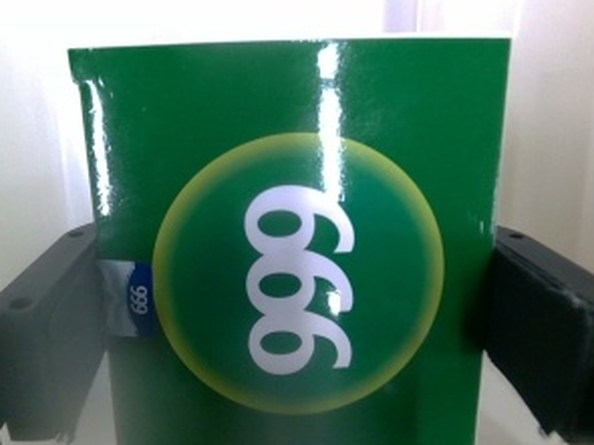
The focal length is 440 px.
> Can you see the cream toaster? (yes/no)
no
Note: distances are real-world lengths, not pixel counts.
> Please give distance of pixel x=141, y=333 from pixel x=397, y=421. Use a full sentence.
Between pixel x=141, y=333 and pixel x=397, y=421, the distance is 5.3 centimeters.
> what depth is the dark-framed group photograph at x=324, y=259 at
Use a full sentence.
No dark-framed group photograph in view, so I can't say.
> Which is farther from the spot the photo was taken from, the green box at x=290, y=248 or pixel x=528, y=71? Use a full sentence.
Depth comparison of the green box at x=290, y=248 and pixel x=528, y=71: the farther is pixel x=528, y=71.
